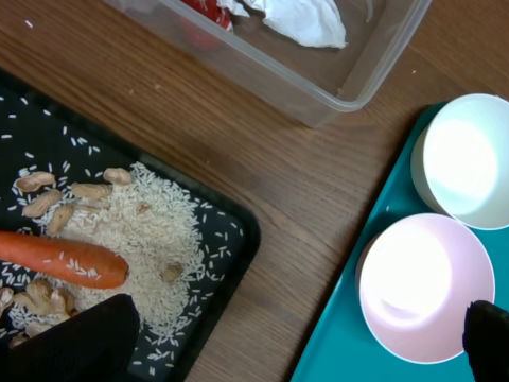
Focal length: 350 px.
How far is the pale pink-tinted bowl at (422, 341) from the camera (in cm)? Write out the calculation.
Physical size ≈ 12.2 cm
Edges: (385, 348), (460, 223)
Apparent size = √((460 - 385)² + (348 - 223)²) = 146 px
Distance = focal length × physical size / apparent size = 350 × 12.2 / 146 = 29.2 cm
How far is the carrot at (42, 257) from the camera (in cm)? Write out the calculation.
Physical size ≈ 2.4 cm
Edges: (39, 270), (48, 237)
Apparent size = √((48 - 39)² + (270 - 237)²) = 34 px
Distance = focal length × physical size / apparent size = 350 × 2.4 / 34 = 24.7 cm
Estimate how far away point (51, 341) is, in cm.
6.6
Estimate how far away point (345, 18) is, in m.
0.336
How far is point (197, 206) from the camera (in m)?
0.291
